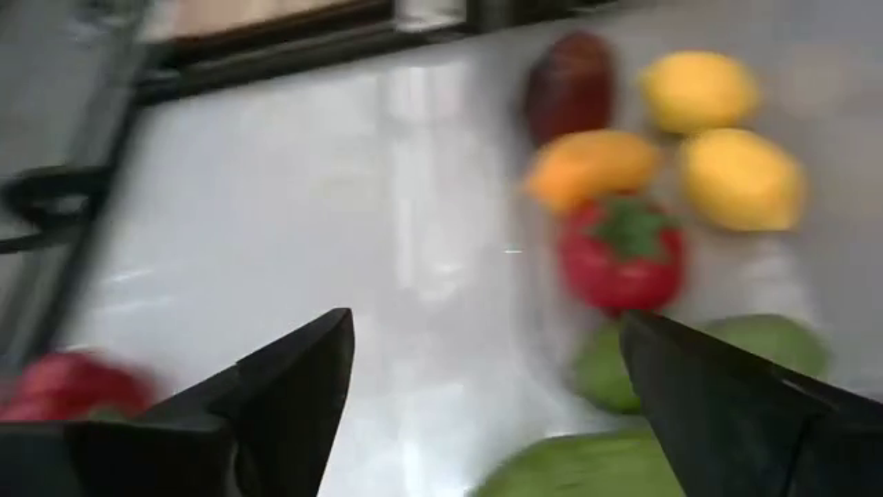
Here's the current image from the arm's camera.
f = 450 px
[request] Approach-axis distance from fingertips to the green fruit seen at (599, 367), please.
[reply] 8.0 centimetres
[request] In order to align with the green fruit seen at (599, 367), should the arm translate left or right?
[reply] Right
